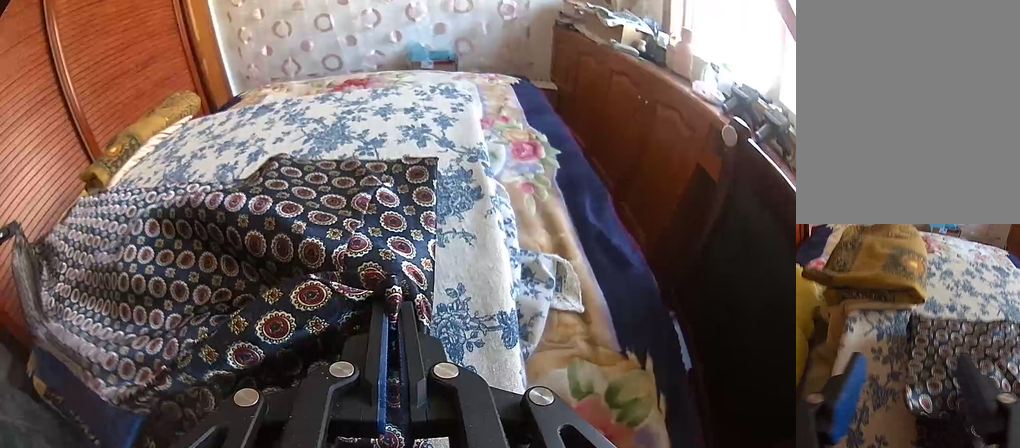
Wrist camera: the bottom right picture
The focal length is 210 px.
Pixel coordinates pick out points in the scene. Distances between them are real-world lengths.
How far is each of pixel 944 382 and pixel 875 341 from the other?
0.357 ft

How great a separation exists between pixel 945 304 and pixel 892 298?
9.3cm

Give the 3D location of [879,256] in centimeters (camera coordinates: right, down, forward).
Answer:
(-4.8, -13.3, 33.4)

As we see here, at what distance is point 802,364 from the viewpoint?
418 millimetres

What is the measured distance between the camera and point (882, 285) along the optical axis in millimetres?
284

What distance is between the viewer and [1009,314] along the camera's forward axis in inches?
13.62

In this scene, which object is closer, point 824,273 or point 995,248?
point 824,273

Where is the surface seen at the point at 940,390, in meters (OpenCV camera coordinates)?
(0.028, 0.049, 0.180)

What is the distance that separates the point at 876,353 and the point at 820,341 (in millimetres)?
310

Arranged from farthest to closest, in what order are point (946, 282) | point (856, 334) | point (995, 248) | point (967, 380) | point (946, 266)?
point (995, 248)
point (946, 266)
point (946, 282)
point (856, 334)
point (967, 380)

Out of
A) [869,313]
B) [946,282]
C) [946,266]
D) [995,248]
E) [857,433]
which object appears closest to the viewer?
[857,433]

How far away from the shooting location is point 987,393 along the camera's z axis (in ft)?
0.266

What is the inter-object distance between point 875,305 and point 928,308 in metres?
0.081

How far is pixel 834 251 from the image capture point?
0.347m

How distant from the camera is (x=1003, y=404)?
0.240ft

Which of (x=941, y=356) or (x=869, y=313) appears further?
(x=869, y=313)

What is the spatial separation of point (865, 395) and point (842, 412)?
13.0 centimetres

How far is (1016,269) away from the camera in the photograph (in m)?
0.519

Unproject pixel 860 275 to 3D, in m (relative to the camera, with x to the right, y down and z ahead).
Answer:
(-0.067, -0.084, 0.283)

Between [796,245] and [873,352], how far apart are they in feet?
3.584

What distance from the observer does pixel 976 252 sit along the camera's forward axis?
4.282 ft

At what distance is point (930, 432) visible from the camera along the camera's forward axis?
0.582 ft

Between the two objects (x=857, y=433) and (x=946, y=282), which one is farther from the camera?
(x=946, y=282)
